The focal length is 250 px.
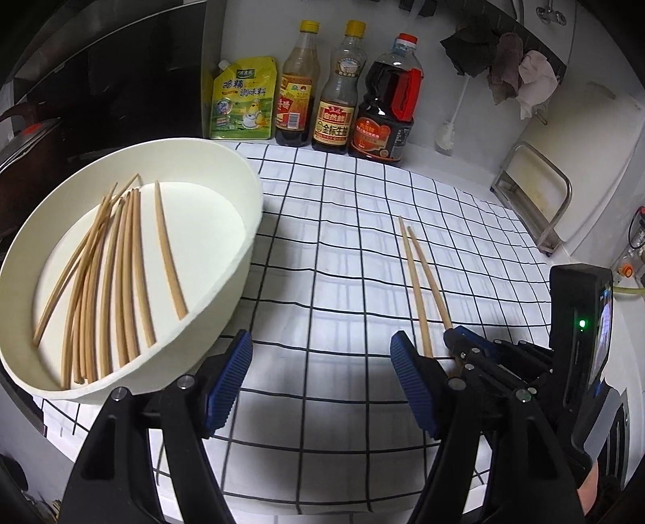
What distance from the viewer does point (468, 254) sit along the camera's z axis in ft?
0.98

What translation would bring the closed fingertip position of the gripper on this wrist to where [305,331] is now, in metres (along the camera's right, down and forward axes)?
(-0.013, 0.014, 0.062)

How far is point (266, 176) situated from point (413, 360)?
31.4cm

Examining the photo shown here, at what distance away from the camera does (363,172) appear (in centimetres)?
35.5

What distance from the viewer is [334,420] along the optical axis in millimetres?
149

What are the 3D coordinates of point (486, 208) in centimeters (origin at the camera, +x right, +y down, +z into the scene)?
(31.4, -12.0, 38.5)

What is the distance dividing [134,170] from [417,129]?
509mm

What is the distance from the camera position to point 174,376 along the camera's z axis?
12.1 cm

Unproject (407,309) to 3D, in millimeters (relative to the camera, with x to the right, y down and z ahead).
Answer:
(82, 37, 223)

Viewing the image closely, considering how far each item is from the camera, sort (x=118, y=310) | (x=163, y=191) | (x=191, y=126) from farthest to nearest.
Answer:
(x=191, y=126), (x=163, y=191), (x=118, y=310)

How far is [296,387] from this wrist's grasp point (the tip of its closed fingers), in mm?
60

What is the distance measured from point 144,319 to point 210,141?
7.31 inches

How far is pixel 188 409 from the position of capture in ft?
0.20

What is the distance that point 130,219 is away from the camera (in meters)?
0.20

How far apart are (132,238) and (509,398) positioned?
0.971 feet

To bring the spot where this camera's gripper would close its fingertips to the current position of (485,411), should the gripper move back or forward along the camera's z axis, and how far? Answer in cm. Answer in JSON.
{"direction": "back", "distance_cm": 6.9}

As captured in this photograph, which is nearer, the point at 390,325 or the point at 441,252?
the point at 390,325

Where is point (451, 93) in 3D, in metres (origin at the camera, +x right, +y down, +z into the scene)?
(0.261, -0.357, 0.350)

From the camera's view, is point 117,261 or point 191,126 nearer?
point 117,261

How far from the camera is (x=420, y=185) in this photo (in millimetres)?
365

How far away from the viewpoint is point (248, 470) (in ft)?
0.37

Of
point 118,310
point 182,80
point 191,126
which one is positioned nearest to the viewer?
point 118,310

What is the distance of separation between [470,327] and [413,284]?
0.263 feet

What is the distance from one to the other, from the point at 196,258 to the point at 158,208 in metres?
0.09

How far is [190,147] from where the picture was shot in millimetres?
225

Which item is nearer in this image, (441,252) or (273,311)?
(273,311)

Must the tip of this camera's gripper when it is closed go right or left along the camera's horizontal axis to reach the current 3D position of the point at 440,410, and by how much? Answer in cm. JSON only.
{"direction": "right", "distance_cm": 3.9}
